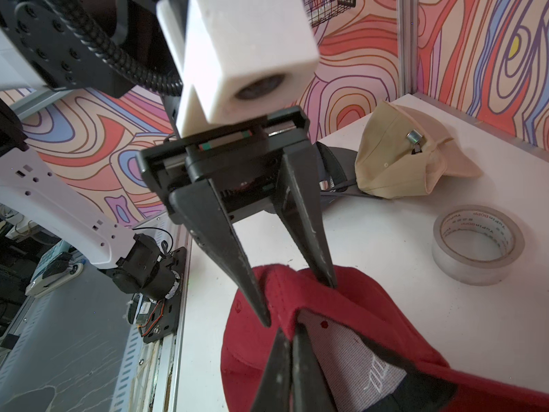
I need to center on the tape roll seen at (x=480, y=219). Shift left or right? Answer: right
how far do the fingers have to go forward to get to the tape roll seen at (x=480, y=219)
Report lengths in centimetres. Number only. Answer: 24.1
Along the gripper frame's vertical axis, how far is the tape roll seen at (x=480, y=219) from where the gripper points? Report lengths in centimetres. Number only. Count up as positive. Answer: -8.4
